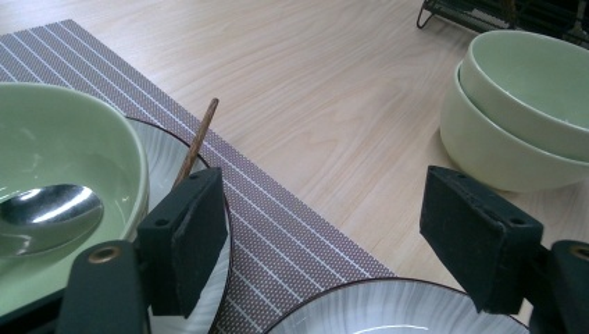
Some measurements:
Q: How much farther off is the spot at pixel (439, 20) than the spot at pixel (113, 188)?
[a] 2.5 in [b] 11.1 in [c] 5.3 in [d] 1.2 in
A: b
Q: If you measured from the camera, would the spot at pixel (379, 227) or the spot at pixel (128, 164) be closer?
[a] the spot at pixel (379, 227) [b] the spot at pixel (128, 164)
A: b
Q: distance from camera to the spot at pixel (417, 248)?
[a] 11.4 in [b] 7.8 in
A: b
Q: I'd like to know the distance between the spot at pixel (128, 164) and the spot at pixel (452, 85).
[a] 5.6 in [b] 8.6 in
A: b
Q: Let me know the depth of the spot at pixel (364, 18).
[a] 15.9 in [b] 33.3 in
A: a
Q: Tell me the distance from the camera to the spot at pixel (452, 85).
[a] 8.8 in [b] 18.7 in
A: a
